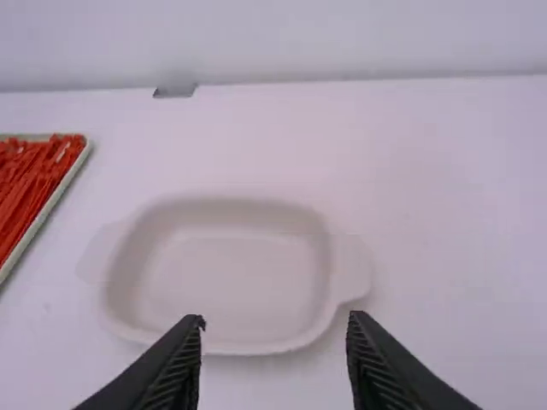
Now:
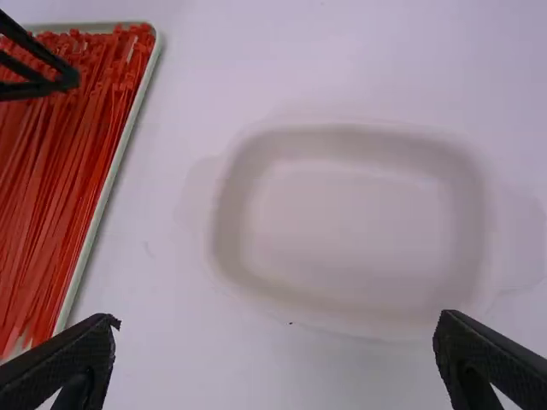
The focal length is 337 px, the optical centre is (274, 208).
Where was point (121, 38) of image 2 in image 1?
[55, 144]
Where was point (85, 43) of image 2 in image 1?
[21, 148]
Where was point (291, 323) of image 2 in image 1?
hidden
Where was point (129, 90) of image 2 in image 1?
[53, 179]
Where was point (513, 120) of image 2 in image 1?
[354, 195]
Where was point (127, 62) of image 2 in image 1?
[57, 161]
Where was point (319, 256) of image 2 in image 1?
[206, 303]
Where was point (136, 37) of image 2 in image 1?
[68, 143]
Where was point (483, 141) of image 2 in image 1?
[335, 209]
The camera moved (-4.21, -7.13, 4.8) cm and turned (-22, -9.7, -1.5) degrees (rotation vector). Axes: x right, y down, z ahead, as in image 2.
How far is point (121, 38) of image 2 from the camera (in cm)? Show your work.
In image 1: (55, 144)
Lens distortion: small
With the camera's turn undone = (55, 144) rotated by (22, 9.7, 1.5) degrees = (106, 0)
Disparity in y = 0 − 38 = -38 px
Pixels from centre = 0 − 208 = -208 px
Depth = (focal length × move down − pixels from centre × move ahead) / disparity = (337 × (-7.13) − (-208) × 4.8) / (-38) = (-2402.81 − (-998.4)) / (-38) = -1404.41 / (-38) = 37.0 cm
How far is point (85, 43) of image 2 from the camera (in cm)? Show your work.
In image 1: (21, 148)
Lens distortion: small
With the camera's turn undone = (21, 148) rotated by (22, 9.7, 1.5) degrees = (75, 6)
Disparity in y = 6 − 43 = -37 px
Pixels from centre = 6 − 208 = -202 px
Depth = (focal length × move down − pixels from centre × move ahead) / disparity = (337 × (-7.13) − (-202) × 4.8) / (-37) = (-2402.81 − (-969.6)) / (-37) = -1433.21 / (-37) = 38.7 cm
